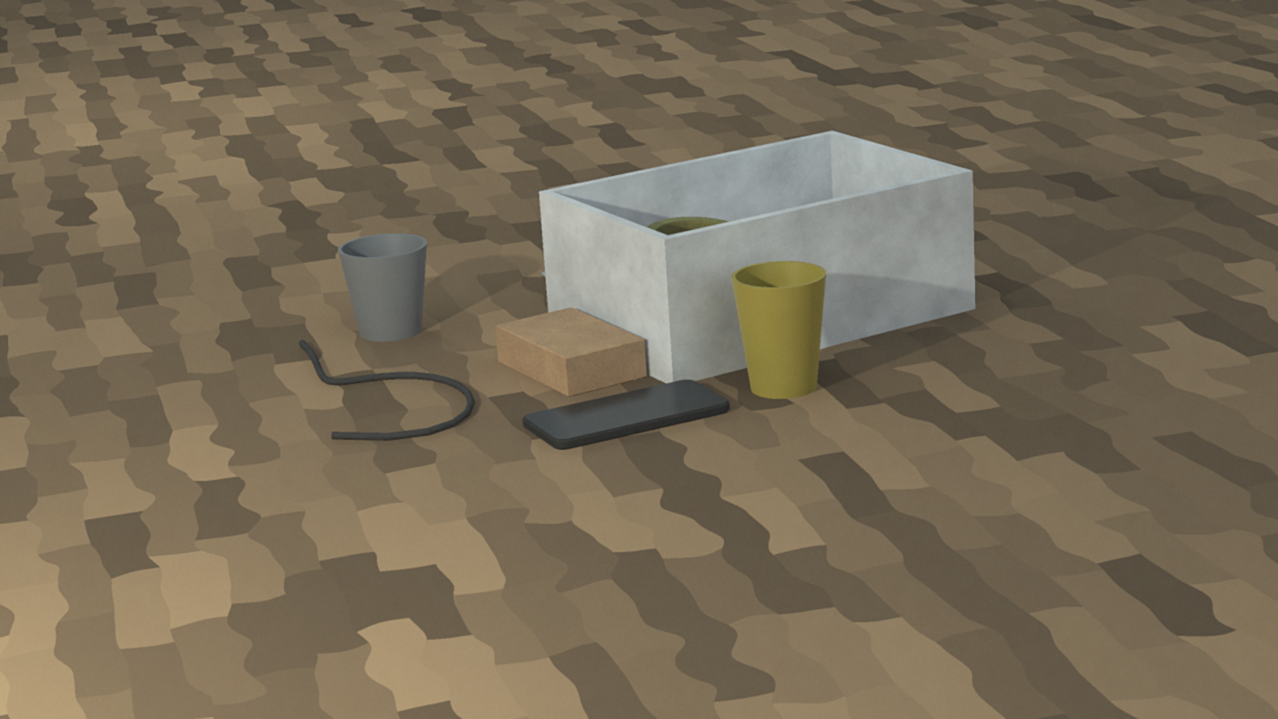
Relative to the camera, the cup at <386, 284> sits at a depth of 2.08 metres.
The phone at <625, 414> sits 1.87 metres from the camera.
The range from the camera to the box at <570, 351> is 1.94 metres.
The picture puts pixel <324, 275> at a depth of 2.31 metres.
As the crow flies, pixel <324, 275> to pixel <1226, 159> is 0.92 metres.
